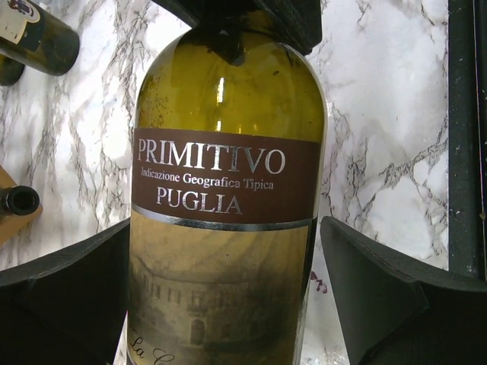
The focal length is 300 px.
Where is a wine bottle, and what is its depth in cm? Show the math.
Location: (19, 201)
Edge pixels: (18, 185), (20, 215)
Apparent size = √((20 - 18)² + (215 - 185)²) = 30 px
Real size ≈ 2.8 cm
Depth = focal length × real size / apparent size = 300 × 2.8 / 30 = 28.0 cm
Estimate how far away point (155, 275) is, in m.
0.096
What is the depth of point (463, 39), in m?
0.215
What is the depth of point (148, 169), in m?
0.095
